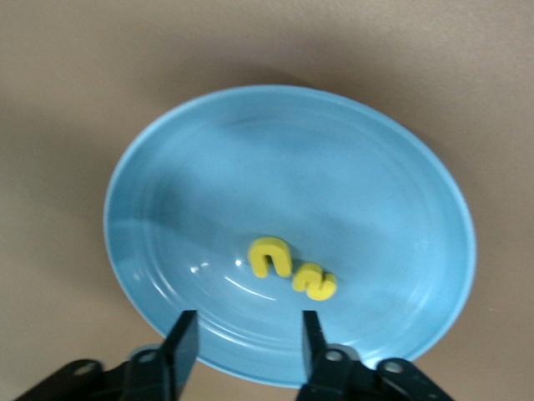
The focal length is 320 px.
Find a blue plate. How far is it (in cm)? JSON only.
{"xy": [303, 166], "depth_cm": 16.6}
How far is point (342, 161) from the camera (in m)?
0.16
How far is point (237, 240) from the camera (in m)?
0.20
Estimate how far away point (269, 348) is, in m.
0.23
